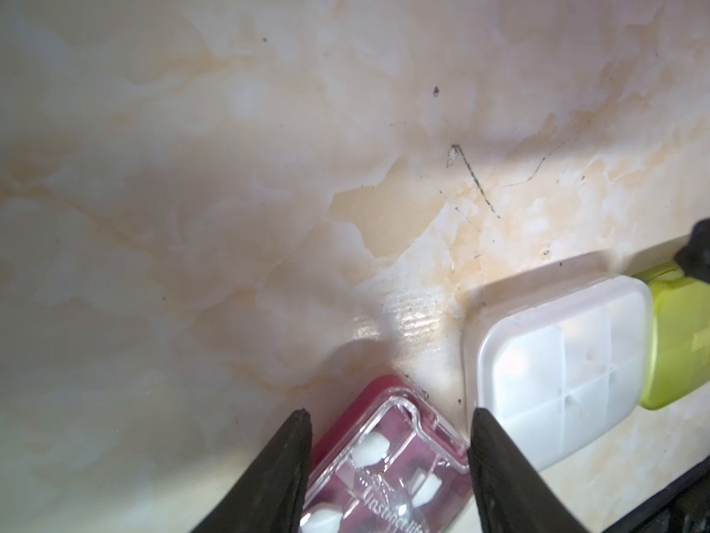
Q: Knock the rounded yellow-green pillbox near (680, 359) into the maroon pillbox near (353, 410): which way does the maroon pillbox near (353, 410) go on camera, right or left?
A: left
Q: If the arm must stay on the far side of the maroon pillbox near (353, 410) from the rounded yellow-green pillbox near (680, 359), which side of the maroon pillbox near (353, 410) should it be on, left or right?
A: left
